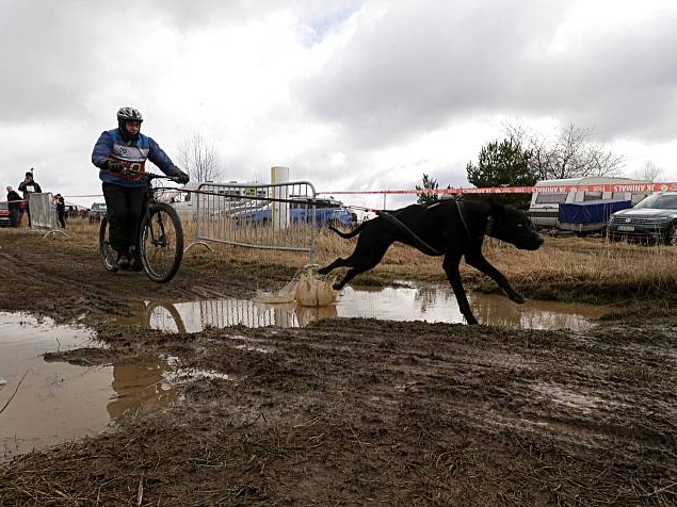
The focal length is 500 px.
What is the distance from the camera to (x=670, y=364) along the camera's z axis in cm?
314

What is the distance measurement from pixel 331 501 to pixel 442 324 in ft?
9.27

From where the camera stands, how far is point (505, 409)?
7.85ft

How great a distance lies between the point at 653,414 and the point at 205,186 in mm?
9381

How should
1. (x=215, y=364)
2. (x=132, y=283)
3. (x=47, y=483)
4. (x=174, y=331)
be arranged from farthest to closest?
1. (x=132, y=283)
2. (x=174, y=331)
3. (x=215, y=364)
4. (x=47, y=483)

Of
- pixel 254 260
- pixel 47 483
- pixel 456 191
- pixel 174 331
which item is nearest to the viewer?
pixel 47 483

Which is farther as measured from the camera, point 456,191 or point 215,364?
point 456,191

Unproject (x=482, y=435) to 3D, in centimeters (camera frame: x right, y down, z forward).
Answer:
(60, 76, 209)

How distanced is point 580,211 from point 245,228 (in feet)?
44.4

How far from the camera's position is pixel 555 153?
1627 inches

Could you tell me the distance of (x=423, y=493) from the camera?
5.41 feet

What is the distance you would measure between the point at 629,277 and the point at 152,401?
18.0 feet

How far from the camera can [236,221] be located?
9601 millimetres

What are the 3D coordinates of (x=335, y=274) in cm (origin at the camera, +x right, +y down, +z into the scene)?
(-4, 29, 700)

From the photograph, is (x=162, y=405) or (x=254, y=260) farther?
(x=254, y=260)

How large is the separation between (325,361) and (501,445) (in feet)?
4.44

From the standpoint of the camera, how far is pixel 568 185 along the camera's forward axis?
60.6ft

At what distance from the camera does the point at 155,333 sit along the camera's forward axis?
382 centimetres

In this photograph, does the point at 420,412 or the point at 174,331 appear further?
the point at 174,331

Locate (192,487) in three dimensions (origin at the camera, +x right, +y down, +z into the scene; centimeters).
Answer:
(-48, 77, 167)

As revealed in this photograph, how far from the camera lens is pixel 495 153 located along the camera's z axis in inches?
1192

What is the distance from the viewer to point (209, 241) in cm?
1007

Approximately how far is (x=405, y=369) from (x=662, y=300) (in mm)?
3732
